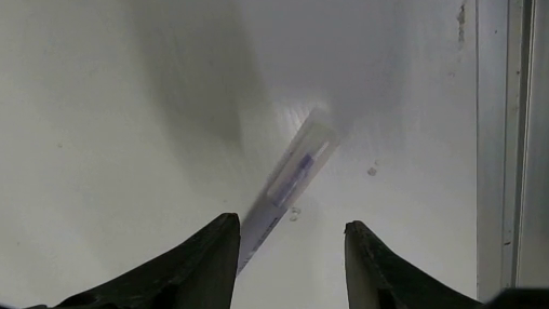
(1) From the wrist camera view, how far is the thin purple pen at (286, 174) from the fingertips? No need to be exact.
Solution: ~4 cm.
